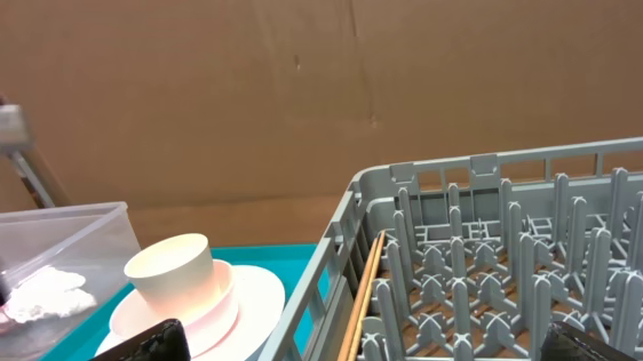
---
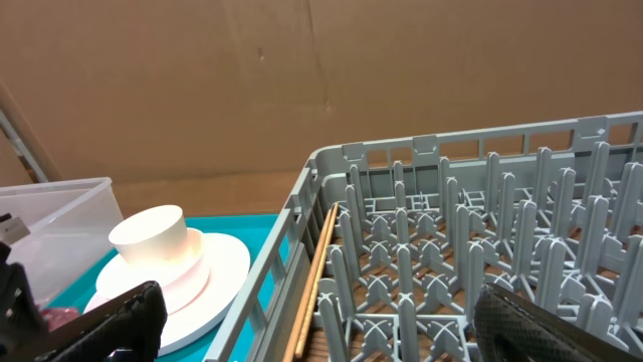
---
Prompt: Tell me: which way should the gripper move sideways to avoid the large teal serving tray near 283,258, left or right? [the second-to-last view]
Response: right

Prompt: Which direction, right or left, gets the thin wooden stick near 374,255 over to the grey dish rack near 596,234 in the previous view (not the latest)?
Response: right

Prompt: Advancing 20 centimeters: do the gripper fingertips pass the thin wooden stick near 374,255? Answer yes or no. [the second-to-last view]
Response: No

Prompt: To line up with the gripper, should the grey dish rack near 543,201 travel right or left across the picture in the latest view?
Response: left

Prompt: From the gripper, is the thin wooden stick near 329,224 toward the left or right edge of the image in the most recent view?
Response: right

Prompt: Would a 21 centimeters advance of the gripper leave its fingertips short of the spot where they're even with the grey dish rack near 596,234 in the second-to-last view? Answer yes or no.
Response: No

